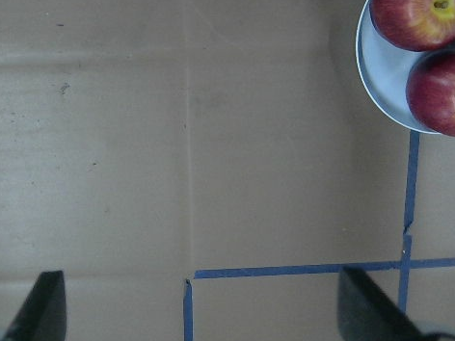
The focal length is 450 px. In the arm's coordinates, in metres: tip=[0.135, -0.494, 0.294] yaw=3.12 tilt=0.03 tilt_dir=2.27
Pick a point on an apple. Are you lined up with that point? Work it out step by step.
Apple: at (421, 2)
Spot straight below the gripper: (174, 140)
Gap right in the image ≈ 0.201 m
Gap up in the image ≈ 0.122 m
Image right, in the arm's axes = (cos(yaw), sin(yaw)) = (cos(3.12), sin(3.12)) = (-1.000, 0.022)
Image up, in the arm's axes = (-sin(yaw), cos(yaw)) = (-0.022, -1.000)
Move = gap right × image right + gap up × image up = 0.201 × (-1.000, 0.022) + 0.122 × (-0.022, -1.000) = (-0.204, -0.118) m
Target = tip + move = (0.135, -0.494) + (-0.204, -0.118) = (-0.069, -0.612) m
Distance to move = √((-0.204)² + (-0.118)²) = 0.236 m
Lined up (within 0.02 m)? 0.236 ≥ 0.02, so no
